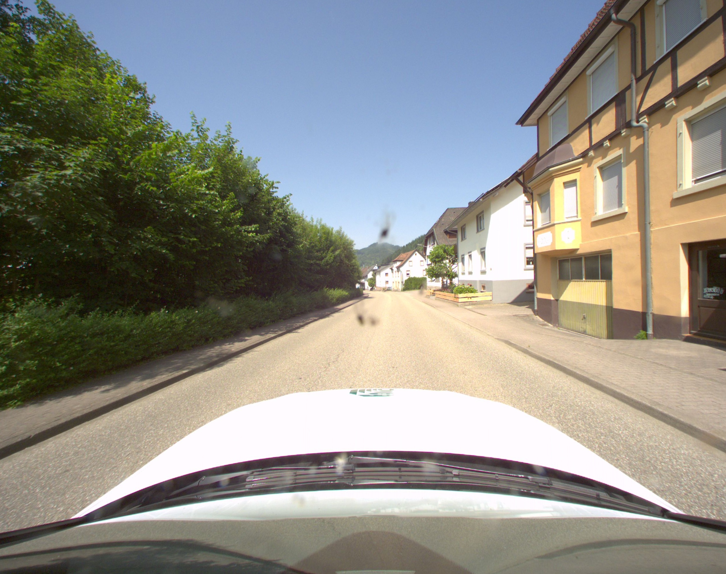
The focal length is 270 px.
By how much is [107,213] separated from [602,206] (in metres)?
14.0

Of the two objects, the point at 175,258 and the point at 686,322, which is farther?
the point at 175,258

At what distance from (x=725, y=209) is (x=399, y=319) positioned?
10.1m

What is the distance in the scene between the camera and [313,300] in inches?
719

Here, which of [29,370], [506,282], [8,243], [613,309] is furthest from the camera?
[506,282]

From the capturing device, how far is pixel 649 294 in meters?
7.05

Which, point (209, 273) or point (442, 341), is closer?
point (442, 341)

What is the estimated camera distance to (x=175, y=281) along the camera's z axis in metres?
9.66

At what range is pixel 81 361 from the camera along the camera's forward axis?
485 centimetres

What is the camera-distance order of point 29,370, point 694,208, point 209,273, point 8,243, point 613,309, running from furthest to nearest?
1. point 209,273
2. point 613,309
3. point 8,243
4. point 694,208
5. point 29,370

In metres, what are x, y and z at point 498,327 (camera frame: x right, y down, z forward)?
(4.60, 1.48, 9.61)

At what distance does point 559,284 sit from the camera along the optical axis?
11364mm

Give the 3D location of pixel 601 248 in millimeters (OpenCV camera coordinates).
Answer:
(7467, -1159, 8683)

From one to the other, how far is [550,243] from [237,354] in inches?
457

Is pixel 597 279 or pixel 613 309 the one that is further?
pixel 597 279

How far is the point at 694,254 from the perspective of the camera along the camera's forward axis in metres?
6.23

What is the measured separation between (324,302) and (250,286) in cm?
733

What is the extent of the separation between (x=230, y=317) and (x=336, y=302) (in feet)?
53.3

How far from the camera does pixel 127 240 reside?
23.2 feet

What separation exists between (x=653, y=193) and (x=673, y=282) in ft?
7.57

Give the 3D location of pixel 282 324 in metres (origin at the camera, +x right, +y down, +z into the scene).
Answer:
(-4.07, 1.81, 12.85)

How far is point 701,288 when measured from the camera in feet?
20.9

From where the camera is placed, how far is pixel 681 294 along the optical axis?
642 centimetres
